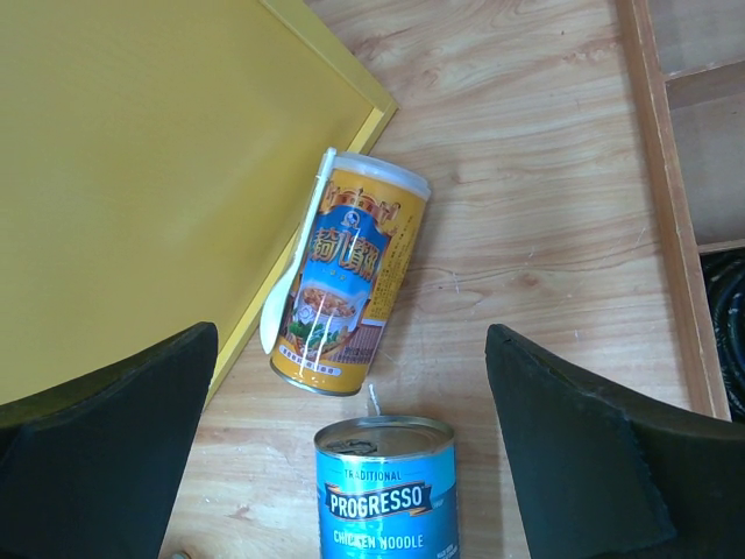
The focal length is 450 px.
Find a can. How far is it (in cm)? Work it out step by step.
Pixel: (384, 466)
Endpoints: (318, 492), (455, 485)
Span in the image = sqrt((455 - 318)**2 + (492 - 485)**2) = 137 px
True span ~ 7.7 cm
Depth = focal length * true span / span in the image = 450 * 7.7 / 137 = 25.3 cm
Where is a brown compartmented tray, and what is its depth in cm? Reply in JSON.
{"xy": [683, 46], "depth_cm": 25.1}
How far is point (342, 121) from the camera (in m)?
0.301
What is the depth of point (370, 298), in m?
0.280
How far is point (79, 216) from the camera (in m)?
0.197
